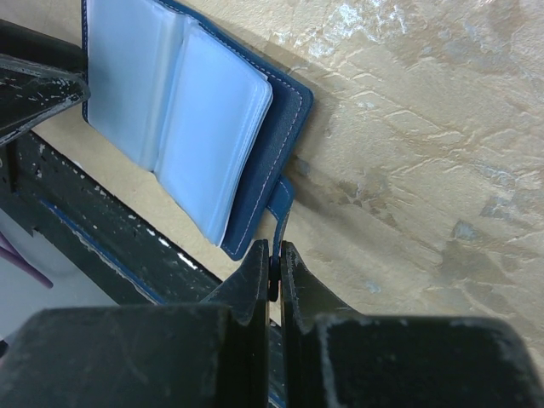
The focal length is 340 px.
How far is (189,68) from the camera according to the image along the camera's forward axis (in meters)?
0.165

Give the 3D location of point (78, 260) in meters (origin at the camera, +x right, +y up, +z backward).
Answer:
(-0.185, -0.054, -0.321)

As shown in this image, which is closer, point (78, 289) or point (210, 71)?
point (210, 71)

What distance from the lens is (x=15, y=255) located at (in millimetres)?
396

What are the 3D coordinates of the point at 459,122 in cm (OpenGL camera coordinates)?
(7.0, 3.0, -12.2)

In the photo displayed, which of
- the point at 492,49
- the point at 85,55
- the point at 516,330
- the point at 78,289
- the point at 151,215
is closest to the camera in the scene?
the point at 492,49

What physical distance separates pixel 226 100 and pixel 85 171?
0.572 feet

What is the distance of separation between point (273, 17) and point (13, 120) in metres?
0.143

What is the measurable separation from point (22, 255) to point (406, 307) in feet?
1.410

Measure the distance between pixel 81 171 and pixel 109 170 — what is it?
3.8 centimetres

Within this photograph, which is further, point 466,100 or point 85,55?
point 85,55

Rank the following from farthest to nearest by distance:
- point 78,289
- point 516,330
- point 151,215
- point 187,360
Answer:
point 78,289
point 151,215
point 516,330
point 187,360

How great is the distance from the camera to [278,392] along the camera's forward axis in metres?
0.238

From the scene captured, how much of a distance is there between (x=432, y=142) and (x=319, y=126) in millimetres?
48

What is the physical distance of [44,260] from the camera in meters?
0.367

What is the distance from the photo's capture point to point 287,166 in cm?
16.9

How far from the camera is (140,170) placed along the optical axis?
0.232m

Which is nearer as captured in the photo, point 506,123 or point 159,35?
point 506,123

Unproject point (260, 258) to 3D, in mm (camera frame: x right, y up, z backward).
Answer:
(-4, -19, -118)

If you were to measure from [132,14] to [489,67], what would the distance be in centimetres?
16.4

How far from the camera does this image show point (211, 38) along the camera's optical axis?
152mm

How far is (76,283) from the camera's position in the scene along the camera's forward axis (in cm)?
34.6

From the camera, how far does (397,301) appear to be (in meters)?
0.165
